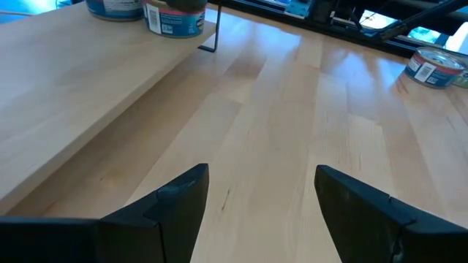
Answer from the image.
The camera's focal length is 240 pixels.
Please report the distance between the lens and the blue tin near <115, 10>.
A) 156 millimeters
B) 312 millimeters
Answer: B
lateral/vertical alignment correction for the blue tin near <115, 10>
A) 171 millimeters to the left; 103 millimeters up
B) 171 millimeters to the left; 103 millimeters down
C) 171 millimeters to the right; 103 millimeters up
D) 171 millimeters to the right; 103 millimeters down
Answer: A
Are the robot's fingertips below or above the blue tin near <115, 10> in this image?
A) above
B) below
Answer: B
